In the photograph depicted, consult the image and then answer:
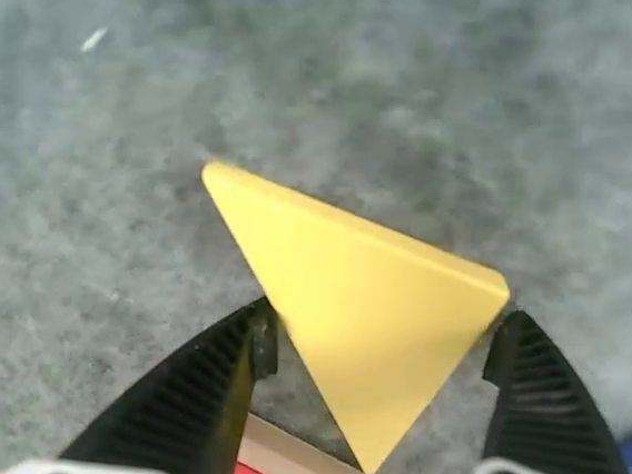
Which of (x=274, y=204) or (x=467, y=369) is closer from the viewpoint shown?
(x=274, y=204)

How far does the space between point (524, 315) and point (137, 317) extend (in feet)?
0.311

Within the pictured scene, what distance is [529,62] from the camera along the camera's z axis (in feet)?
0.304

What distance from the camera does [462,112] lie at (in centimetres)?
9.8

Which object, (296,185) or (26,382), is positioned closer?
(296,185)

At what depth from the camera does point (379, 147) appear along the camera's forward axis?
103 millimetres

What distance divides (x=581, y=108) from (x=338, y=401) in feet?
0.290

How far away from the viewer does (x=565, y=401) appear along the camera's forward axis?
0.091 meters

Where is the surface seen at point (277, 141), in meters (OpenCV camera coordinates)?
(-0.008, -0.020, 0.104)

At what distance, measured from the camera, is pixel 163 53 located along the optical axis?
97 mm

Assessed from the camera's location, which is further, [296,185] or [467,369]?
[467,369]

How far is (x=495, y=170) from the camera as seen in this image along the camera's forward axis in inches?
4.07

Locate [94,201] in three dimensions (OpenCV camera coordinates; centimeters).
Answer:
(-5.1, -0.8, 11.4)

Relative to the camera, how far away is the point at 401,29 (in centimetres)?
9.1

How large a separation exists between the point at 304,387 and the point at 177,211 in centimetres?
6.0

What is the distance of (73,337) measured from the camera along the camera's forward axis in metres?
0.135

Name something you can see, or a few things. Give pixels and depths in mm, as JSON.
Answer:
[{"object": "yellow triangle", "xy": [357, 302], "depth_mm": 113}]
